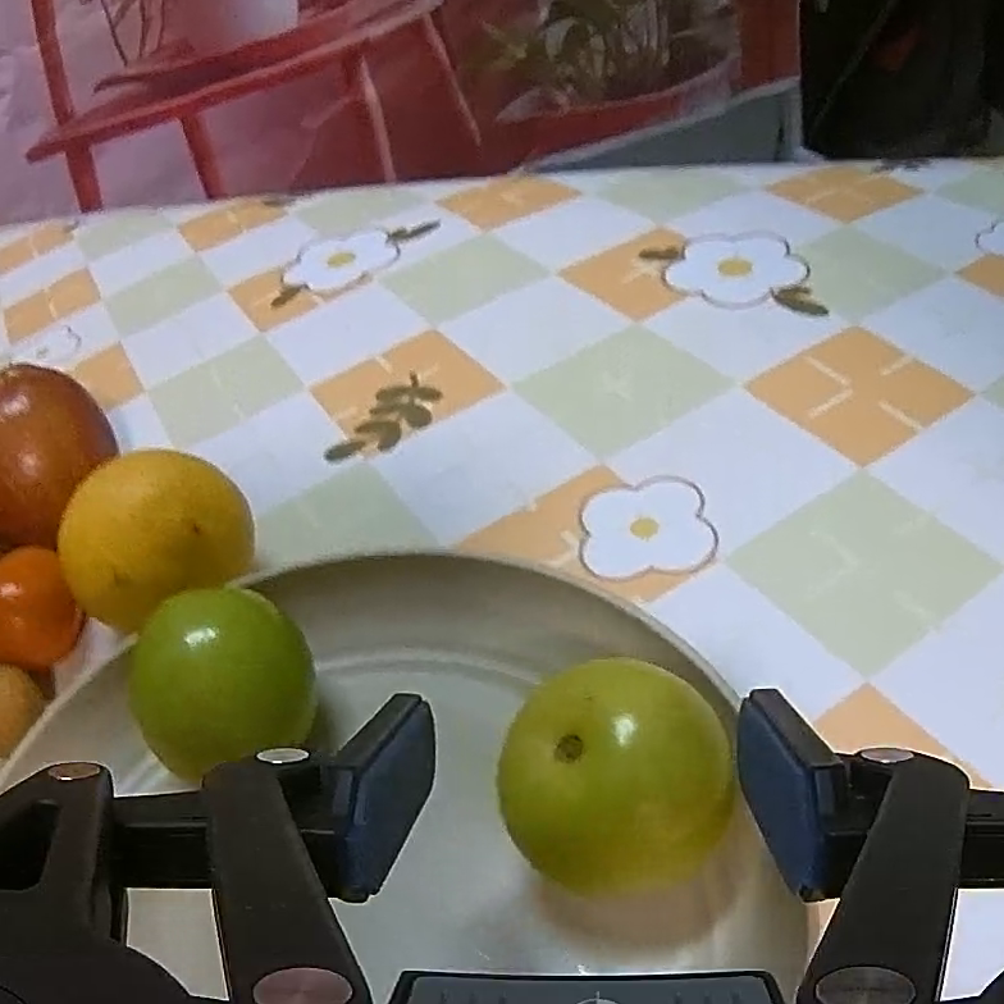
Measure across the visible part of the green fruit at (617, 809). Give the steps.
Actual size ≈ 4.6 cm
Opposite edges: (603, 658), (626, 892)
Size in the image = √((626 − 603)² + (892 − 658)²) = 235 px
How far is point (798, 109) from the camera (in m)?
1.286
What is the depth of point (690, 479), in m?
0.288
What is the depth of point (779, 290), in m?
0.357
